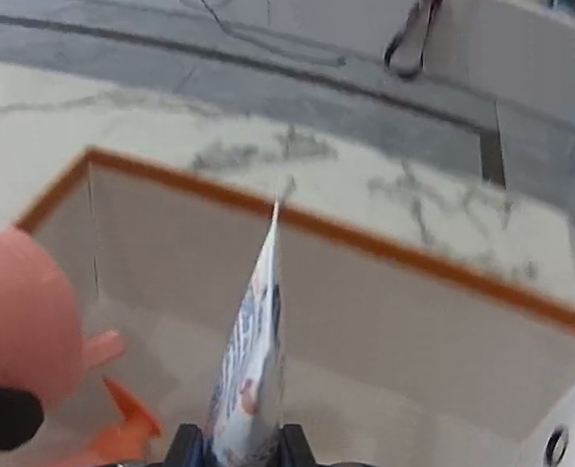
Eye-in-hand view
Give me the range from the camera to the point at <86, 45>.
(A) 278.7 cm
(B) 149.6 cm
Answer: (B) 149.6 cm
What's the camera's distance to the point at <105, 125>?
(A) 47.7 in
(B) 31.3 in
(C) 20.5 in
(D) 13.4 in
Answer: (C) 20.5 in
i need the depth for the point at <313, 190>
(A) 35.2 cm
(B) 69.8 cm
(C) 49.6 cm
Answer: (C) 49.6 cm
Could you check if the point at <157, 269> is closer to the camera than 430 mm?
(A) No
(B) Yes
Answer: (B) Yes
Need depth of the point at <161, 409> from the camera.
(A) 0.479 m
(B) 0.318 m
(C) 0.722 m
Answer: (B) 0.318 m
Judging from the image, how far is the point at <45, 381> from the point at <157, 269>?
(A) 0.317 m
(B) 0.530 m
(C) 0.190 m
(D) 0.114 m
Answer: (C) 0.190 m
